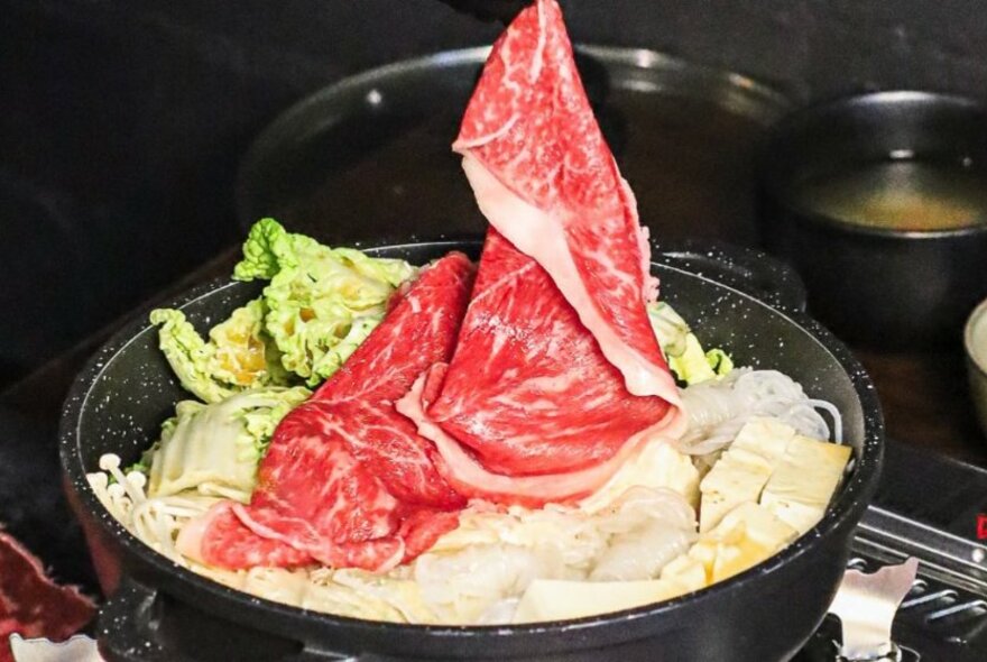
Q: how long is the pot rim at pixel <222, 592>
Report lengths in millimetres. Answer in a sentence.
A: My estimate is 246 millimeters.
Q: Could you tell me how far apart the sliced tofu at pixel <588, 597> and the red raw meat at pixel <353, 453> really are? Report lengths in millimetres. Tell me briefly.
A: roughly 106 millimeters
Q: What depth does the camera see the sliced tofu at pixel <588, 597> at? Report lengths in millimetres. Answer in a sentence.
A: The camera is 618 millimeters from the sliced tofu at pixel <588, 597>.
